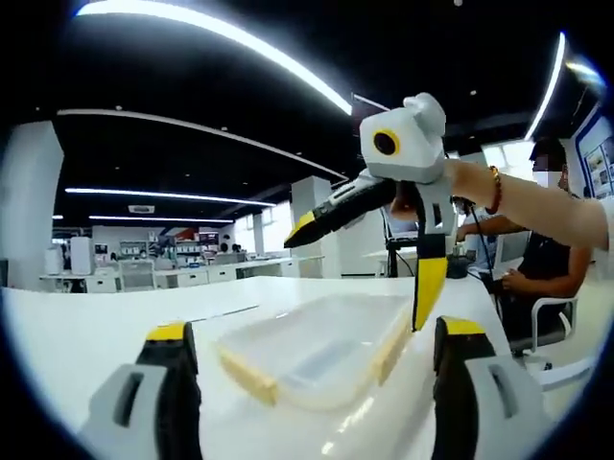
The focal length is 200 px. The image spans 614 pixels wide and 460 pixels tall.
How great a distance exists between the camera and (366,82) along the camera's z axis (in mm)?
2105

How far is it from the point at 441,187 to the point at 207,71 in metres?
2.50

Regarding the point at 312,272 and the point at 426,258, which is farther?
the point at 312,272

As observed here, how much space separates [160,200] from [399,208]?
6.26 metres

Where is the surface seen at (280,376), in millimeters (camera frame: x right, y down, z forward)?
(-38, 175, 193)

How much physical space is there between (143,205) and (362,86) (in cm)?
625.1

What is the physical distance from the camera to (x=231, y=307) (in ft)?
1.72

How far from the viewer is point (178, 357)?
0.06m

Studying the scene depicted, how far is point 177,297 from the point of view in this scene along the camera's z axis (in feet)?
2.07

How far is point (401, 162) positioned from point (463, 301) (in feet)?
1.16

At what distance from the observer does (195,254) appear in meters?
5.03

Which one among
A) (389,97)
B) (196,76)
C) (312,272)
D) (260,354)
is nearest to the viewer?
(260,354)

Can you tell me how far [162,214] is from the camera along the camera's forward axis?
5.10 m

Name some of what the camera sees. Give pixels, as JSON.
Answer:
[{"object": "white table", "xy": [77, 326]}]

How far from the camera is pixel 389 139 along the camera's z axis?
0.15m

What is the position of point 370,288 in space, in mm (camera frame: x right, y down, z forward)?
(186, 191, 610)

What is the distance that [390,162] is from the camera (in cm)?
16.1
